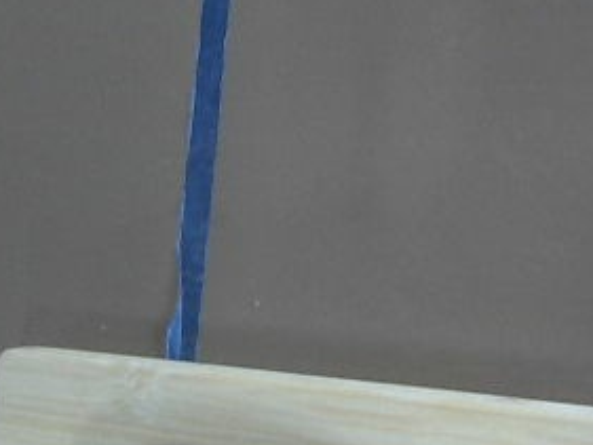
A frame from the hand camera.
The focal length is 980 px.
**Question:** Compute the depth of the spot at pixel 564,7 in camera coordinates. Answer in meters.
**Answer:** roughly 0.267 m

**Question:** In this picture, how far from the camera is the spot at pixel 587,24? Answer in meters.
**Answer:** roughly 0.264 m

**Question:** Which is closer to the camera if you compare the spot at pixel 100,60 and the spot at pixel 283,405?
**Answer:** the spot at pixel 283,405

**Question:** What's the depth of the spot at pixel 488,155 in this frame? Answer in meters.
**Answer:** roughly 0.274 m

